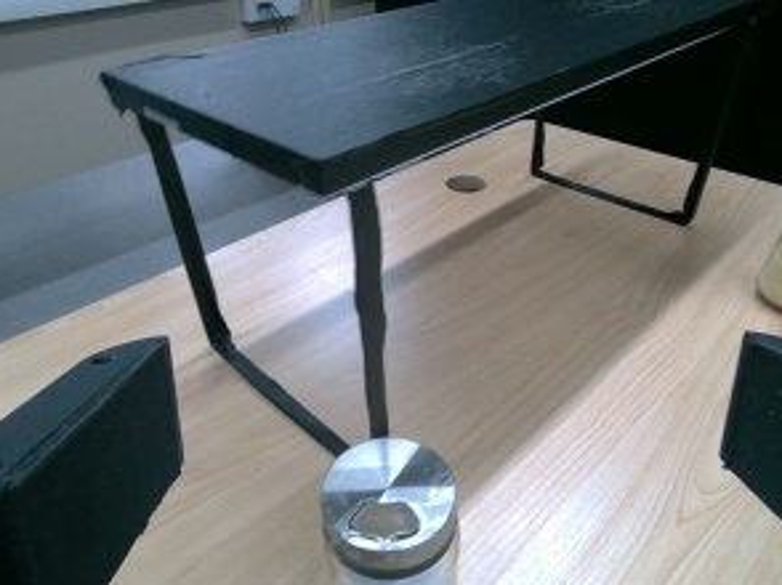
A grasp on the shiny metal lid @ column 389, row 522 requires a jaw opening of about 2.6 inches.
